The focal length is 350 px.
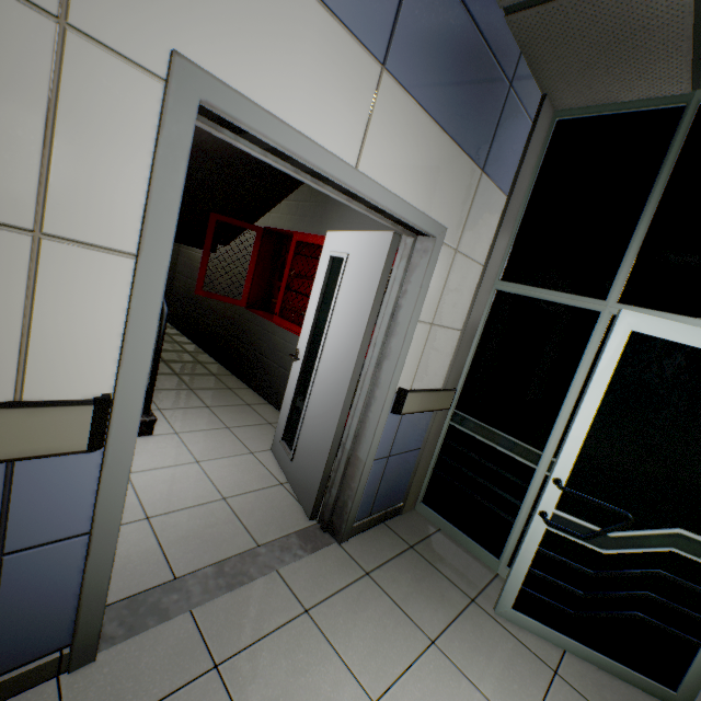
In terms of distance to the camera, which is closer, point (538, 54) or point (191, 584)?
point (191, 584)

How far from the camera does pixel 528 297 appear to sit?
2.58 m

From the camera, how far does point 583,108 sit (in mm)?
2391

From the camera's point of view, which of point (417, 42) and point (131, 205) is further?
point (417, 42)

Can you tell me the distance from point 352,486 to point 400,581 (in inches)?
25.5

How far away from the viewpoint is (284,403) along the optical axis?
3227 mm

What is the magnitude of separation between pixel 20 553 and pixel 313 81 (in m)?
1.89

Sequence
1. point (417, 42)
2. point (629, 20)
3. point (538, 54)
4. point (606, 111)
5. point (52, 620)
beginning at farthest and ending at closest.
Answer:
point (606, 111), point (538, 54), point (629, 20), point (417, 42), point (52, 620)

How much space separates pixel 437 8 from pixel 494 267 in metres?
1.59

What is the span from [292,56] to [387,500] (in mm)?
2714

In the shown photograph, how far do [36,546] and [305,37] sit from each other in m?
1.94

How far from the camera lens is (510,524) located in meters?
2.56

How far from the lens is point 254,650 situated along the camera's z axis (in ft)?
5.28

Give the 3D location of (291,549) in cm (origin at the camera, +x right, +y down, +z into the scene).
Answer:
(-37, 127, 224)

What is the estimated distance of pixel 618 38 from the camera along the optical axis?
1814mm

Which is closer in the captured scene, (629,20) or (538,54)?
(629,20)

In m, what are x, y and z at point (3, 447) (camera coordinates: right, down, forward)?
(-0.96, 0.27, 0.97)

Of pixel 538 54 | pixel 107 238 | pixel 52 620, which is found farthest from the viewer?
pixel 538 54

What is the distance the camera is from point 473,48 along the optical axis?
1.80 meters

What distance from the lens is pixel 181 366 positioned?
4.88 metres

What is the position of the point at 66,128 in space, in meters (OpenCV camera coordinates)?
(-0.72, -0.57, 0.89)

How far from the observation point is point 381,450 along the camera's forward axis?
96.5 inches

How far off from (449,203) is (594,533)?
201 centimetres
